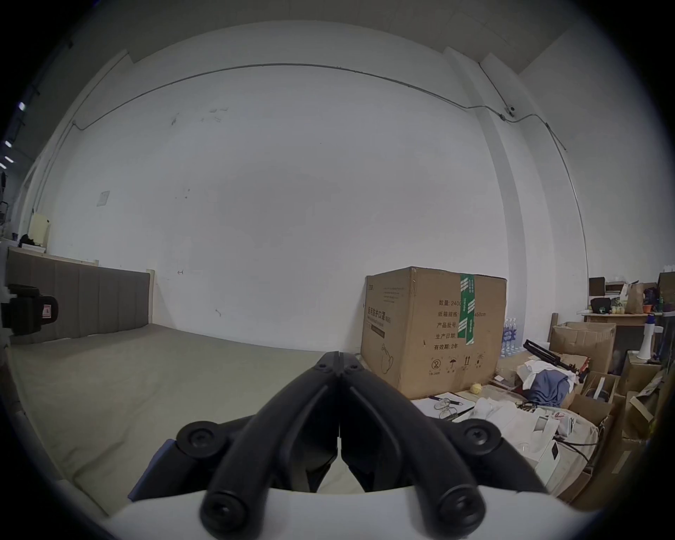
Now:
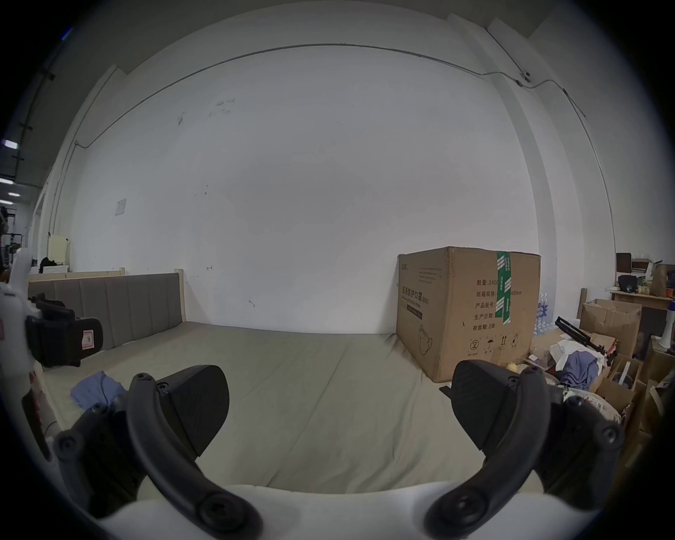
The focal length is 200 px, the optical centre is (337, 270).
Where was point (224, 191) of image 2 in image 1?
[204, 198]
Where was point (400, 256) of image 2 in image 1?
[367, 278]
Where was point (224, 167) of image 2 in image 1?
[207, 174]
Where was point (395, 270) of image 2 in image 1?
[362, 291]
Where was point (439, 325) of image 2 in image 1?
[400, 343]
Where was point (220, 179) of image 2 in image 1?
[202, 185]
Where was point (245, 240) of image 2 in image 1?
[217, 249]
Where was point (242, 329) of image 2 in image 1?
[206, 337]
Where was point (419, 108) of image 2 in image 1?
[401, 136]
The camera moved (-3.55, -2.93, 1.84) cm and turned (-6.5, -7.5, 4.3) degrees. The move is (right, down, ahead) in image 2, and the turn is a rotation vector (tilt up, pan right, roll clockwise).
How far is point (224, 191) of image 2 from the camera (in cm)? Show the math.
Same point in image 1: (204, 198)
Lens distortion: too large to triangulate
Depth ≈ 119.2 cm
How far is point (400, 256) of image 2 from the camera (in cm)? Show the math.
Same point in image 1: (367, 278)
Lens distortion: small
Corrected for the turn = (367, 278) rotated by (6.5, 7.5, -4.3) degrees = (394, 252)
Shift in x = 394 - 400 = -6 px, too small to triangulate
Depth ≈ 118.2 cm
